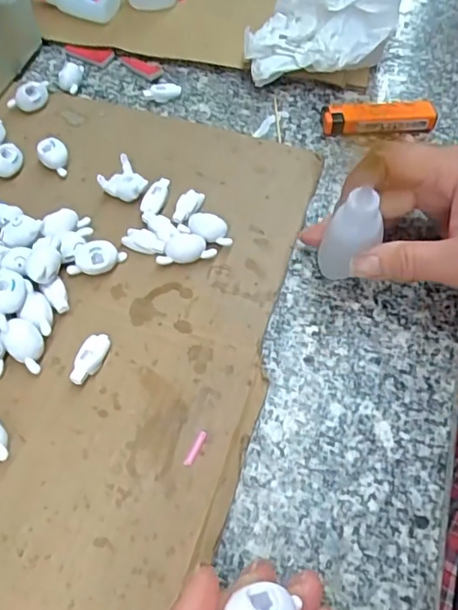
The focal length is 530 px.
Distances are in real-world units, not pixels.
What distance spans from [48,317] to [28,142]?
6.33 inches

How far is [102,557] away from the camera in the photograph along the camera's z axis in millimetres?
235

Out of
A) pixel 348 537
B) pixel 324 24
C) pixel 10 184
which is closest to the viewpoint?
pixel 348 537

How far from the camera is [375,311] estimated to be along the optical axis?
0.310 meters

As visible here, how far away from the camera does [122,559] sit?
9.23 inches

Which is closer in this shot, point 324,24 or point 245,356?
point 245,356

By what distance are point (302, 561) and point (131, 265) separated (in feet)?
0.599

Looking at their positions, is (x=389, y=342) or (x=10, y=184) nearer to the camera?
(x=389, y=342)

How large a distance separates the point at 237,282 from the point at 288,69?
0.190m

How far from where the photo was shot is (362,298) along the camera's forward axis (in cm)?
31.5

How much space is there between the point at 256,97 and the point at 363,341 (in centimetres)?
22.1

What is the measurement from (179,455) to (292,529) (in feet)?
0.202

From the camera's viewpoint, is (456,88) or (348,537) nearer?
(348,537)

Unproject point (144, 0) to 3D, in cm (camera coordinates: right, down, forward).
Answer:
(-7.3, -26.5, 45.8)

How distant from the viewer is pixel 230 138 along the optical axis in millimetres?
379

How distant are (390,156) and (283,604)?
212 mm

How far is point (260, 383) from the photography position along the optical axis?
28.0 centimetres

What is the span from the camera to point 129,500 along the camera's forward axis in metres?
0.248

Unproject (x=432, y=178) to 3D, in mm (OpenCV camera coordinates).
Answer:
(104, -65, 277)

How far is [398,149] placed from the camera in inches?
10.89

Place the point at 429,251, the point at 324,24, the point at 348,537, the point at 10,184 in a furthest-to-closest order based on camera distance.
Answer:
the point at 324,24, the point at 10,184, the point at 429,251, the point at 348,537

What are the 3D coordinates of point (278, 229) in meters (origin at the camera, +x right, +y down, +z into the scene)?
(0.031, -0.047, 0.337)

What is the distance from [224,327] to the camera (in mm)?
297
